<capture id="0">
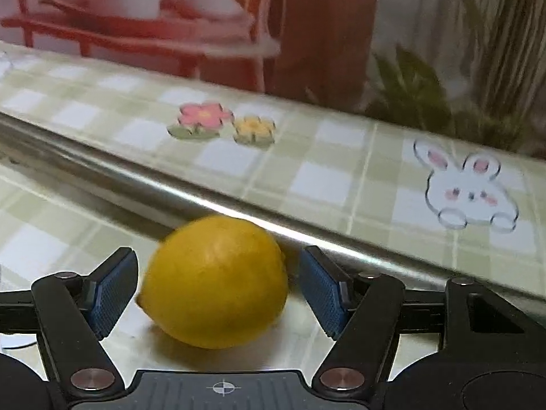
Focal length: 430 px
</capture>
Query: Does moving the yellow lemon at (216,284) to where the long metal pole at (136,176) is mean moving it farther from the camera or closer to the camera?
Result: farther
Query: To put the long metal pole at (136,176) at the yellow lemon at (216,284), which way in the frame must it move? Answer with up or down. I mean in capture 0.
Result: down
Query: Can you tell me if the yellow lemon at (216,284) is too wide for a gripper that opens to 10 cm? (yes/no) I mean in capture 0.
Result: no
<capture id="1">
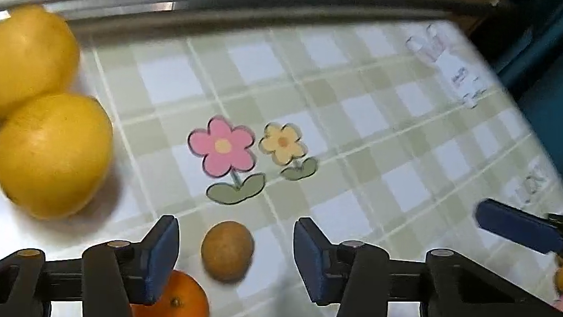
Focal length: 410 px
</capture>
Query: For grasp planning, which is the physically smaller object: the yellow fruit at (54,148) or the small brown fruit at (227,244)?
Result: small brown fruit
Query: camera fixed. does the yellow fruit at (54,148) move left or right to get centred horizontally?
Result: right
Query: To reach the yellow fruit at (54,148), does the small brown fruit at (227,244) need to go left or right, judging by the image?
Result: left
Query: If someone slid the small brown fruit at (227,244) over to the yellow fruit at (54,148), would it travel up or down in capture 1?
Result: up
